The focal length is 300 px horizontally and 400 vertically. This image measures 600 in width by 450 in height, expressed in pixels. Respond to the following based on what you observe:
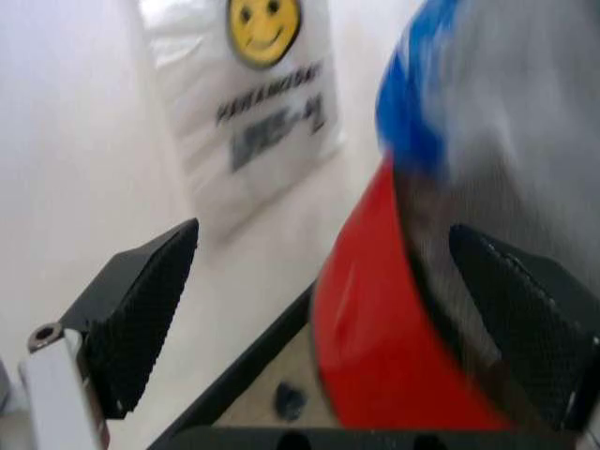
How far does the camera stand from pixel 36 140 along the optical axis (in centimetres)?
28.0

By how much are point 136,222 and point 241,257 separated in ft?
0.507

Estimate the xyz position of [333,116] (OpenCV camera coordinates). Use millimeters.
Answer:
(59, -140, 519)

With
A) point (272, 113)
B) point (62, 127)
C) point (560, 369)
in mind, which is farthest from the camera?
point (272, 113)

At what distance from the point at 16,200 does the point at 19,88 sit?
7.5cm

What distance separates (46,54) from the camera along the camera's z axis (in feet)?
0.899

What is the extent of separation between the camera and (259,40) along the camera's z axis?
1.270 feet

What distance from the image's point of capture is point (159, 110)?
34.5 centimetres

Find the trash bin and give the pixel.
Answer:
(375, 348)

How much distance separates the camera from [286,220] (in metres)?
0.509

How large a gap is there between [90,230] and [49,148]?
0.070 meters

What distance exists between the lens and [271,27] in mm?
397

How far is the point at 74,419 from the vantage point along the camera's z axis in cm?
5.6

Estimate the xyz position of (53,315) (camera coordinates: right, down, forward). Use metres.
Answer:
(-0.256, 0.069, 0.315)

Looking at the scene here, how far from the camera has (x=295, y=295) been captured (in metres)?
0.563

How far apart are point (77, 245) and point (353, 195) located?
46.4 cm

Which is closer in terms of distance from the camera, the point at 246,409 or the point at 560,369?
the point at 560,369

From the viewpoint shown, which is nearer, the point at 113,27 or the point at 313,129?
the point at 113,27
